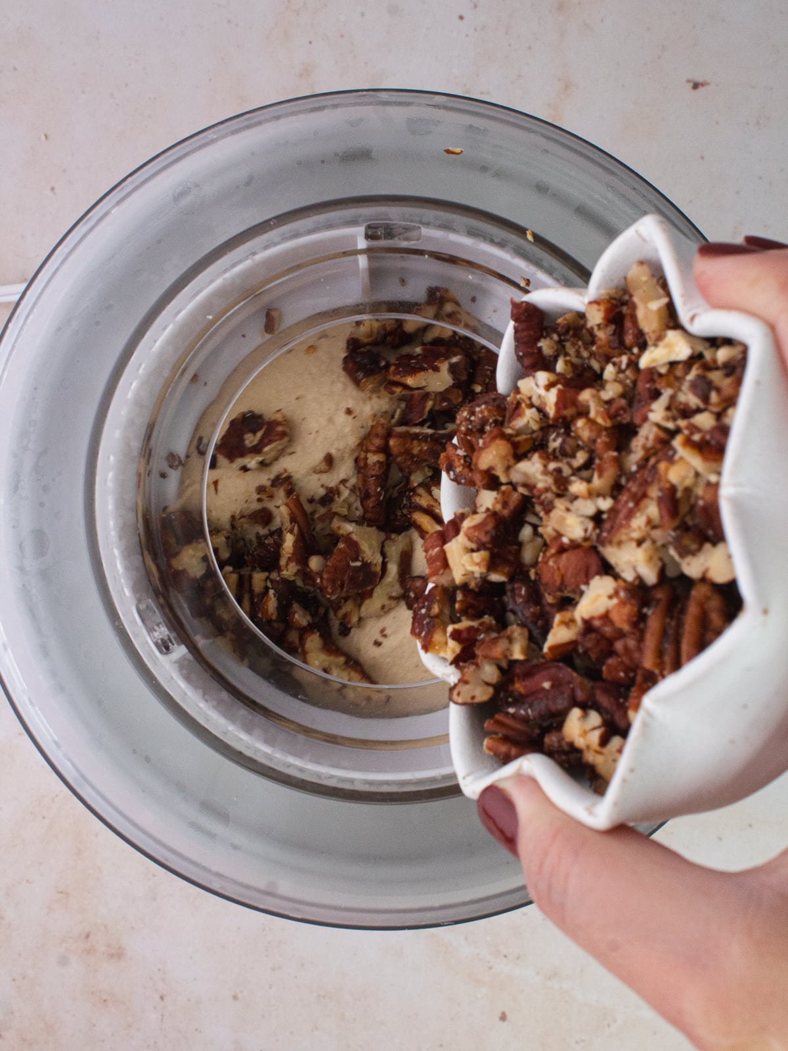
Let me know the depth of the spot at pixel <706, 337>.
About 22.6 centimeters.

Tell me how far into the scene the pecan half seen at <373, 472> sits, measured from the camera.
About 31.9 centimeters.

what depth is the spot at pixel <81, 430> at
About 31.1 centimeters.

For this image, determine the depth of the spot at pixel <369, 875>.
About 30.9 centimeters.

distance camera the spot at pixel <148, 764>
About 31.1 centimeters.

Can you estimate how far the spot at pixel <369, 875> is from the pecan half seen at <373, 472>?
About 10.9 centimeters.

